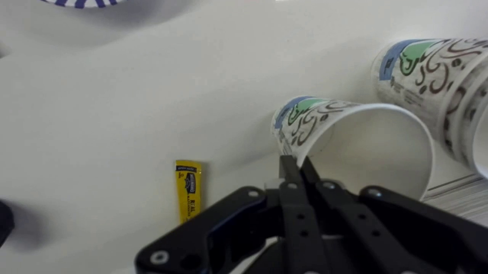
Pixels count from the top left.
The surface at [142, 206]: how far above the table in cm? 0.0 centimetres
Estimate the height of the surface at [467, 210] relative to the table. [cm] 3.7 centimetres
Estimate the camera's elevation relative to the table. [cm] 25.7 centimetres
